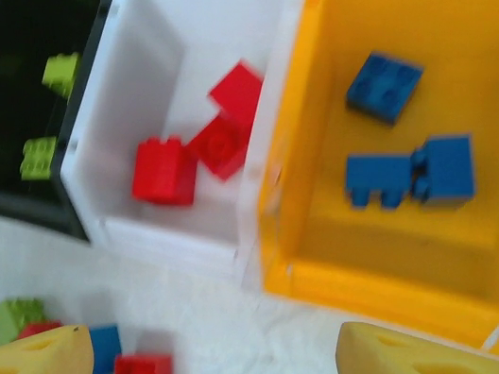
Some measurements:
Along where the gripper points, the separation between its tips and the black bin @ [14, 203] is eighteen centimetres.
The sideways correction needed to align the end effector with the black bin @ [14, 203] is fifteen centimetres left.
